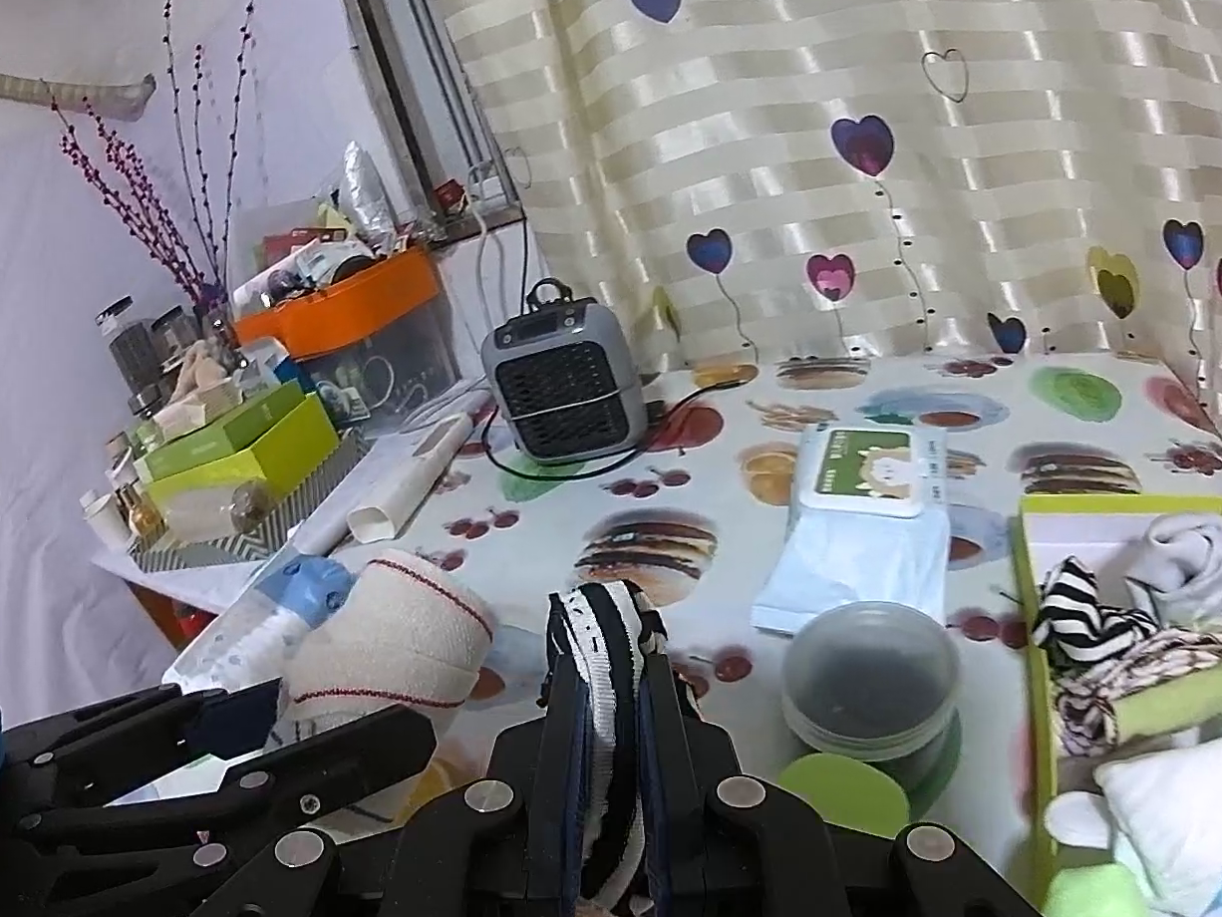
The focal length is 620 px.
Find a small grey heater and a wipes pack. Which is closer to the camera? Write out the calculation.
Small grey heater: pixel (566, 384), depth ≈ 48.2 cm
Wipes pack: pixel (870, 528), depth ≈ 26.3 cm
Depths: 26.3 < 48.2
Answer: wipes pack
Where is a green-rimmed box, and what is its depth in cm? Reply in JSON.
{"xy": [1075, 528], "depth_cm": 27.1}
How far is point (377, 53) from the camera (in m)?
0.62
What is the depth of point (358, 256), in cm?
67.0
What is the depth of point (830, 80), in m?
0.44
